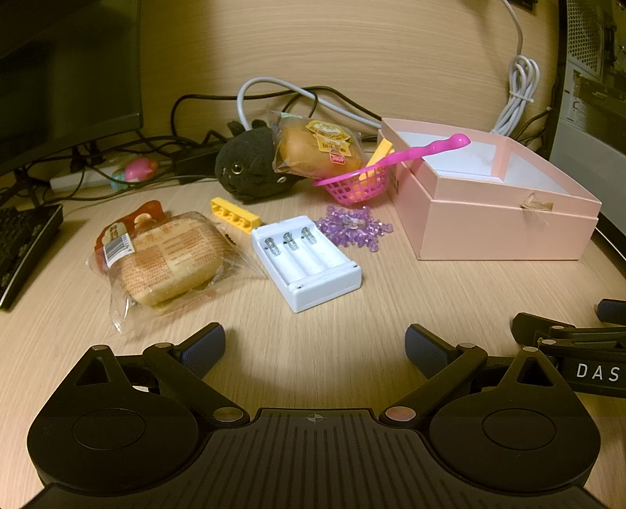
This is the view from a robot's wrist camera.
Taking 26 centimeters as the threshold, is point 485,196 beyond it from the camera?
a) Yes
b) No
b) No
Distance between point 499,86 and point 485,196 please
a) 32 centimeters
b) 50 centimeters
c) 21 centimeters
a) 32 centimeters
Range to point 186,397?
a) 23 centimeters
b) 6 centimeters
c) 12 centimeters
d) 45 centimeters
b) 6 centimeters
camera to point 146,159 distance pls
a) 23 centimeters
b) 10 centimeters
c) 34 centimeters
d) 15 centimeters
c) 34 centimeters
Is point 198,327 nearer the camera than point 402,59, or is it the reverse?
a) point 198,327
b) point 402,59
a) point 198,327
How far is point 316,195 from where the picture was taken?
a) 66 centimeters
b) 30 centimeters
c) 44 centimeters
b) 30 centimeters
